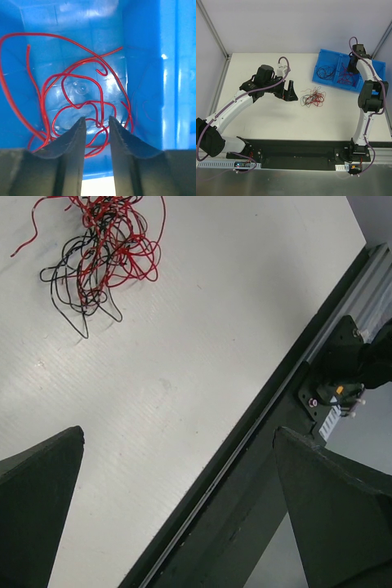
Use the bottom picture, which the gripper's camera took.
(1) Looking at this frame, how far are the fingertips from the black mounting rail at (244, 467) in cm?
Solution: Approximately 31.8 centimeters
